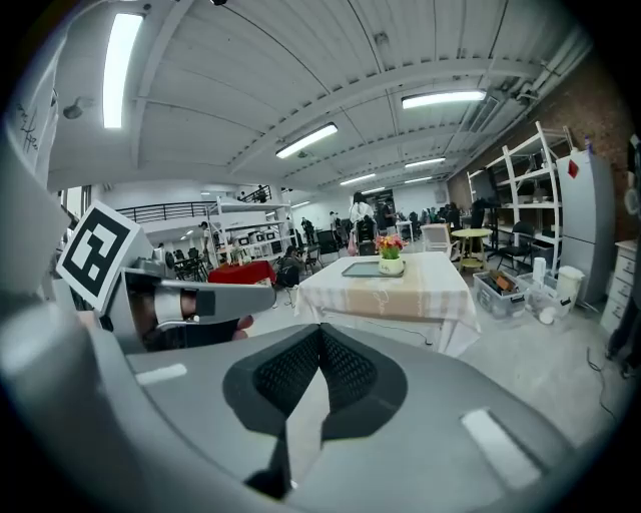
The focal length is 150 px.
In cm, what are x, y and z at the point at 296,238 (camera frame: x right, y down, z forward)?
(-66.8, -33.1, 407.6)

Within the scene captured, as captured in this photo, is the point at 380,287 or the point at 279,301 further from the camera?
the point at 279,301

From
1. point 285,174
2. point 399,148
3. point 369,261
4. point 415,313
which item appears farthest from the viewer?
point 285,174

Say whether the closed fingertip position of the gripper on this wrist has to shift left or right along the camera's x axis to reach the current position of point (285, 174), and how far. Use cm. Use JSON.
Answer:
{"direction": "left", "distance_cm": 108.0}

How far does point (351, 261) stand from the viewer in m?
1.16

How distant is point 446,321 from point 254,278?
6.796 ft

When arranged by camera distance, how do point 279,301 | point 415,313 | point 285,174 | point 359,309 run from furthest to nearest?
1. point 285,174
2. point 279,301
3. point 359,309
4. point 415,313

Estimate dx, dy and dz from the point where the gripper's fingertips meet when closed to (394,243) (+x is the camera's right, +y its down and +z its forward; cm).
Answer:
(35.2, -8.7, 57.5)

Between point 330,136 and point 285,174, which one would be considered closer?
point 330,136

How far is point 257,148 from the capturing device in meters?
2.31

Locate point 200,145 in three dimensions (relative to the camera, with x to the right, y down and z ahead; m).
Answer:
(-2.076, -1.813, 1.876)

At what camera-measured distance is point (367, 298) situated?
62.9 centimetres

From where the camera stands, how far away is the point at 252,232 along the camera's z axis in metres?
3.04

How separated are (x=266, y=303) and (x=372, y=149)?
4052mm

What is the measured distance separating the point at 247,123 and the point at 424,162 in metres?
4.53

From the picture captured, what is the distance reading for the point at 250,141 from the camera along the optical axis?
7.489 feet

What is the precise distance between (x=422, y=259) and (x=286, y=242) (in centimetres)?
389.5

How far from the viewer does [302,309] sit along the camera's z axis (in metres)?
0.84

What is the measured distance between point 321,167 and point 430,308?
4629 mm

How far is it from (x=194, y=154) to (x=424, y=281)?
368.6cm

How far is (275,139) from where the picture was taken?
7.001 feet

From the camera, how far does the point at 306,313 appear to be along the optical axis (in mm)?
847

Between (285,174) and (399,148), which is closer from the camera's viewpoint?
(399,148)

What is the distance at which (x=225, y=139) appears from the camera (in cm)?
199.7

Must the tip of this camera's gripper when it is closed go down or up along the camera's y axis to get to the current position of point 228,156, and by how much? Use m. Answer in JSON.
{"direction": "up", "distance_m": 1.987}

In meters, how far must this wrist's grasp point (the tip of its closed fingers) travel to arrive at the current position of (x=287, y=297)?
2.57

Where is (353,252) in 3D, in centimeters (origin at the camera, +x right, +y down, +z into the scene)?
(58.9, 3.5, 279.6)
